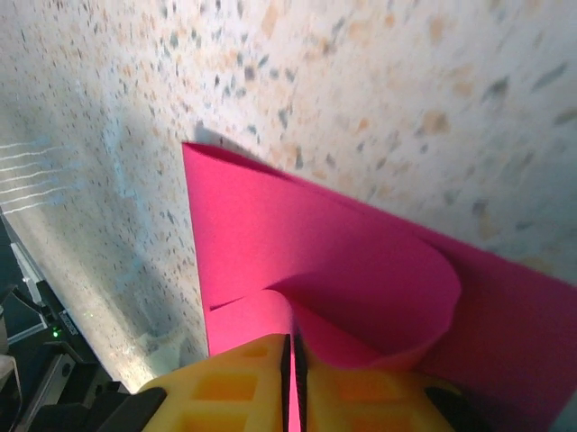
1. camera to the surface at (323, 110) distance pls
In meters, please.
Close to 0.064 m.
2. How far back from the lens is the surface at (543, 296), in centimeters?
It's about 4.9 cm away.
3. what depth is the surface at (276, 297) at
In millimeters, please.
Around 91 mm.
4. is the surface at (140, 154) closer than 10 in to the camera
yes
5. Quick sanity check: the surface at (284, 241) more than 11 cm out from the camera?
no
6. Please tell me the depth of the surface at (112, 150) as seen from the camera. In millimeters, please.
Maybe 142 mm.
